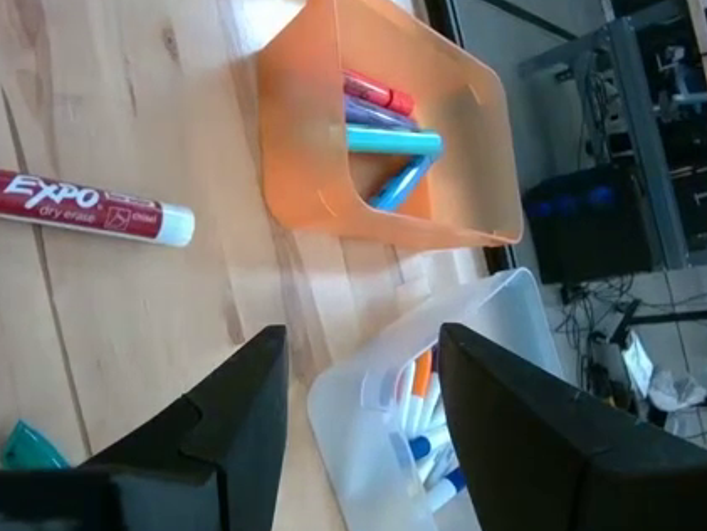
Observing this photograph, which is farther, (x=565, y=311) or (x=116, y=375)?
(x=565, y=311)

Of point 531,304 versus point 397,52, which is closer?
point 397,52

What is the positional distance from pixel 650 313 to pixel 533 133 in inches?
53.44

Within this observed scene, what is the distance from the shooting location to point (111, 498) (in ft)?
0.12

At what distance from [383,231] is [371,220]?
0.106 ft

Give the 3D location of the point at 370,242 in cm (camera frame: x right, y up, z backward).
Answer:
(1.0, 1.5, -36.2)

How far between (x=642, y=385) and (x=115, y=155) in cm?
318.7

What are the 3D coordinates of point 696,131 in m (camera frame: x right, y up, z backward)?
(1.512, 0.592, -2.474)

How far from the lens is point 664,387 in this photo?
117.98 inches

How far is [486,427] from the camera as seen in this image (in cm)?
9.0

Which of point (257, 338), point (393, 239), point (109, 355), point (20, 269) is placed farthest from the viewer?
point (393, 239)

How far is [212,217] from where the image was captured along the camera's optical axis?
0.27 metres

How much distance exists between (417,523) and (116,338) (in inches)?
6.58

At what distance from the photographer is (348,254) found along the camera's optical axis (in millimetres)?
344

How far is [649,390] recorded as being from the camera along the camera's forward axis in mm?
2931

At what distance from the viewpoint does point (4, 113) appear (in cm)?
20.1

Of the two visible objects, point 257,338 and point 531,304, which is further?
point 531,304

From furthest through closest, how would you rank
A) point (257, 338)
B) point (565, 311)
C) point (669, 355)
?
1. point (669, 355)
2. point (565, 311)
3. point (257, 338)

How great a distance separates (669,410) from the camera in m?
2.96

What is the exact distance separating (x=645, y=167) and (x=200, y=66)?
2.56 m

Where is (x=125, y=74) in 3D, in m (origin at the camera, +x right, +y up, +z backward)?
(-0.105, 0.088, -0.243)

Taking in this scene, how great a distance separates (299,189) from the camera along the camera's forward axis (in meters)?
0.28

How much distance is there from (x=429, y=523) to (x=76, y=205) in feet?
0.70
